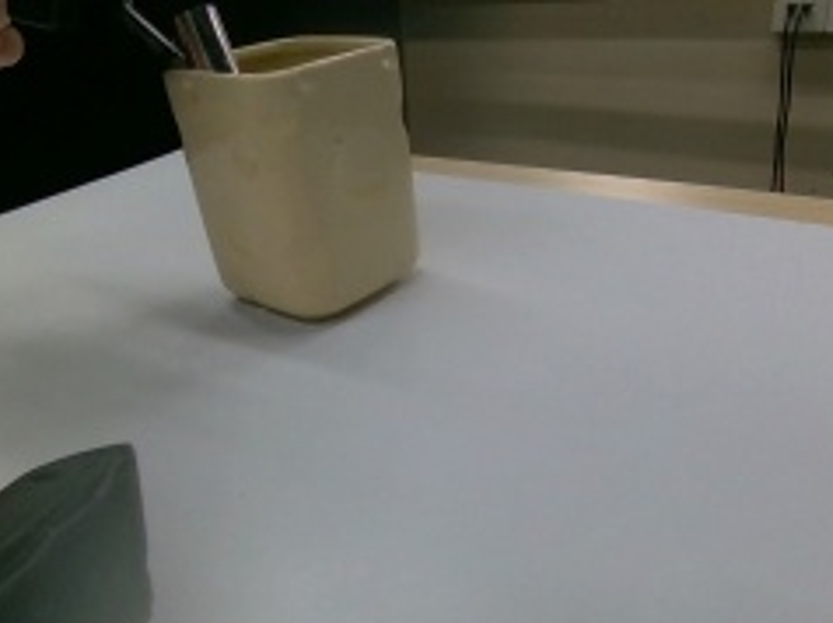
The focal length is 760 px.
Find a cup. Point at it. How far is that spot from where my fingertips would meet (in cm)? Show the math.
Where the fingertips would meet: pixel (503, 463), depth ≈ 11.2 cm
Cup: pixel (292, 124), depth ≈ 29.7 cm
Forward = object depth − fingertip depth = 29.7 − 11.2 = 18.5 cm
Right of the fingertips ≈ -6.8 cm
Down from the fingertips ≈ -12.2 cm
Distance = √(forward² + right² + down²) = √(18.5² + (-6.8)² + (-12.2)²) = 23.2 cm
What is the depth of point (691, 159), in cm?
145.2
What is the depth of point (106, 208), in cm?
54.4
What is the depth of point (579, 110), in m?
1.52
